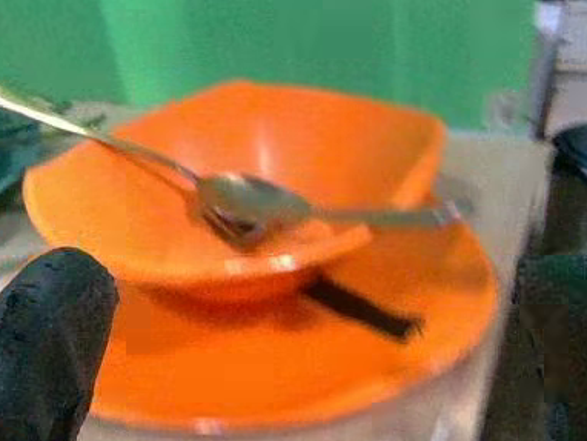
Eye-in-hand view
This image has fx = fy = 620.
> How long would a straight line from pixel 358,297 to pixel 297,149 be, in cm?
11.0
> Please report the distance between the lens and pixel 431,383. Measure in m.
0.234
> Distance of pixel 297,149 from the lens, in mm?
350
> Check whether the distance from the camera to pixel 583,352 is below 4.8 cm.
nope
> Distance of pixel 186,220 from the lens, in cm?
33.0
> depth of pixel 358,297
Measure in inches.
10.7
